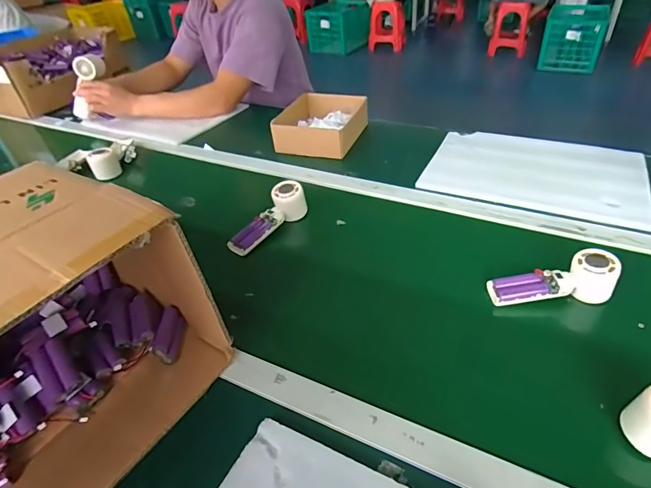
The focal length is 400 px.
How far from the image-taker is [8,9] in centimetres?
168.3

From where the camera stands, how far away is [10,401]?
446 millimetres

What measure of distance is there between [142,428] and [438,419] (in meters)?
0.400

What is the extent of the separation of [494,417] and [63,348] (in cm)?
58.1

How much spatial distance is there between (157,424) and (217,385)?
0.072 m

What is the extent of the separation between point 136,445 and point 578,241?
669mm

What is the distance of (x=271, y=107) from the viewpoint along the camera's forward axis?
1.232m

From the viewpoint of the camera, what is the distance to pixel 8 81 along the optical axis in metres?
1.200

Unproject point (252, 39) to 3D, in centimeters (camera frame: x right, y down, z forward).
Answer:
(-19.4, -55.5, 111.0)

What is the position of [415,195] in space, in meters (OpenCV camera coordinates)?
(0.175, -0.093, 0.763)

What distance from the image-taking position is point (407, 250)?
0.684m

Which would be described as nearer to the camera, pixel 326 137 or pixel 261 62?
pixel 326 137

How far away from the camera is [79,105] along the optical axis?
3.769 feet

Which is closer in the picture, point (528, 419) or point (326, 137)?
point (528, 419)

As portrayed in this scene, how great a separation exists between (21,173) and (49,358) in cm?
21.6

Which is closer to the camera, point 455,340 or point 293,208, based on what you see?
point 455,340

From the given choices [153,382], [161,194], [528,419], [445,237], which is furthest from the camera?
[161,194]

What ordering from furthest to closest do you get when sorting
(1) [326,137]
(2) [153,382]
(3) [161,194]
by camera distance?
(3) [161,194] > (1) [326,137] > (2) [153,382]

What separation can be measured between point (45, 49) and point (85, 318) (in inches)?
49.93

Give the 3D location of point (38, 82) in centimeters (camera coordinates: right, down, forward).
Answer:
(-83.1, -47.3, 123.7)

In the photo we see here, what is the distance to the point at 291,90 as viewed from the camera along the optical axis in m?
1.349

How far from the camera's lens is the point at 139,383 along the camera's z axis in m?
0.504

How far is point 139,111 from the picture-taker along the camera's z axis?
1159mm
